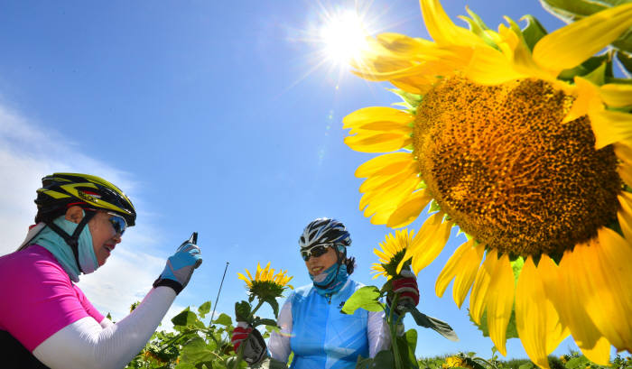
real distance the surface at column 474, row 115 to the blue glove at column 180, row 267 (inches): 37.7
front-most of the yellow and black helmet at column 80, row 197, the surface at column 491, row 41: surface at column 491, row 41
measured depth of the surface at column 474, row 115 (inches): 16.0
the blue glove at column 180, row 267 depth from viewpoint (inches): 45.3
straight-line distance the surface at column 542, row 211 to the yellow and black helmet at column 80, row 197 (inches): 46.0
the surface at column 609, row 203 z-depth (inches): 16.0
